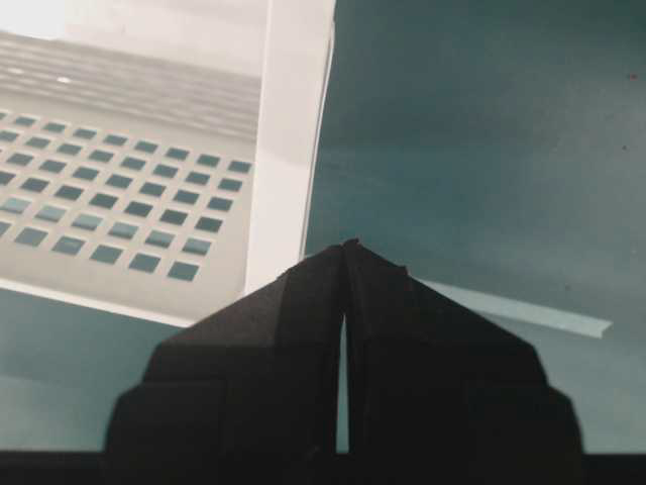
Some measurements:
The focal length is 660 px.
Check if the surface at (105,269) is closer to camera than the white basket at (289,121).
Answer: no
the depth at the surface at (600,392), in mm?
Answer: Roughly 370 mm.
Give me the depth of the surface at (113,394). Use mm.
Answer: The depth is 444 mm.
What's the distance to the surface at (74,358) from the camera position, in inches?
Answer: About 16.9 in.
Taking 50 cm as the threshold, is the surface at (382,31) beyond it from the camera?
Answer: no
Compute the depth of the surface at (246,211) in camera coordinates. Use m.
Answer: 0.280 m, roughly.
